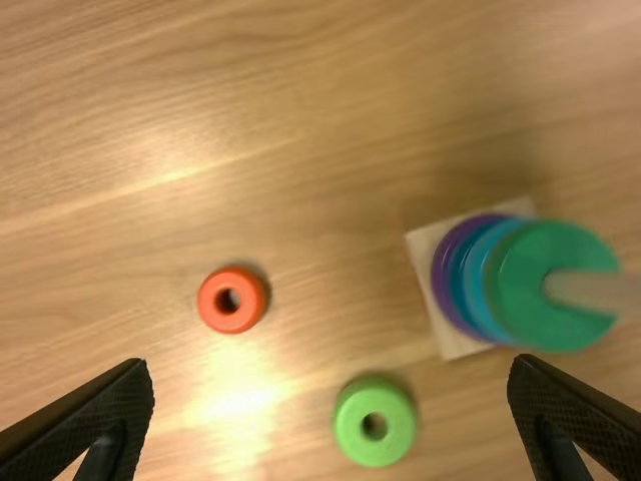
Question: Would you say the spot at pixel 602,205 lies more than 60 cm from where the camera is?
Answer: no

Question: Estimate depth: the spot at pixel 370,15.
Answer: About 27.7 cm.

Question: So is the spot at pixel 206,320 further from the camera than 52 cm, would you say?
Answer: no

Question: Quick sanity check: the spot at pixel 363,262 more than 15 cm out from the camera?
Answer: yes

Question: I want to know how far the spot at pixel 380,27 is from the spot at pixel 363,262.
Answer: approx 16.7 cm

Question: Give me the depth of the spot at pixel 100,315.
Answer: 27.0 cm or so.

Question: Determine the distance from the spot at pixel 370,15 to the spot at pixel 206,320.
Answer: My estimate is 23.8 cm.

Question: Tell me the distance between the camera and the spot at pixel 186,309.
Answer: 26.8 cm or so.

